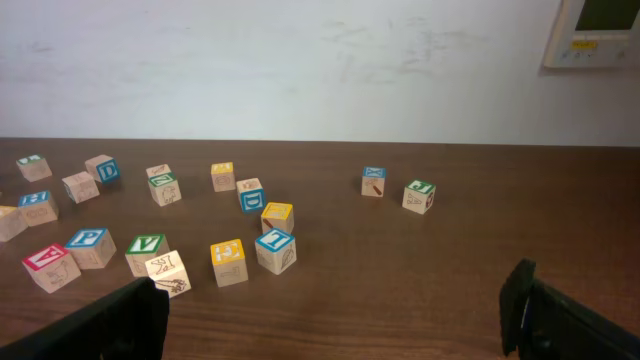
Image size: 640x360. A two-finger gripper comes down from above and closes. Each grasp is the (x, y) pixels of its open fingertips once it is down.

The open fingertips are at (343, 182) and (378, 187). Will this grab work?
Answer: No

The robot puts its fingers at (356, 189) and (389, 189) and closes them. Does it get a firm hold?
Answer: Yes

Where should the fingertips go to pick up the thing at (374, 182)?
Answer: [[355, 184], [391, 189]]

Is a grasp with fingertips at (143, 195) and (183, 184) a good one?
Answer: Yes

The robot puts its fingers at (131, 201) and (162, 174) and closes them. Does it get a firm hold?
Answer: No

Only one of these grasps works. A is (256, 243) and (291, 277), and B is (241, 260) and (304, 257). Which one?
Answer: A

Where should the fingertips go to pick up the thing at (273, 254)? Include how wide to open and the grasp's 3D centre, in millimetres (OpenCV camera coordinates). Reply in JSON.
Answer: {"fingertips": [[249, 251], [307, 251]], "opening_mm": 64, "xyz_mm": [-42, 79, 353]}

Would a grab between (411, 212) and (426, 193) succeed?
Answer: Yes

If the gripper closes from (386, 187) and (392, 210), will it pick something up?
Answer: No

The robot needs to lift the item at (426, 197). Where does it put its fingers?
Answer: [[395, 193], [442, 212]]

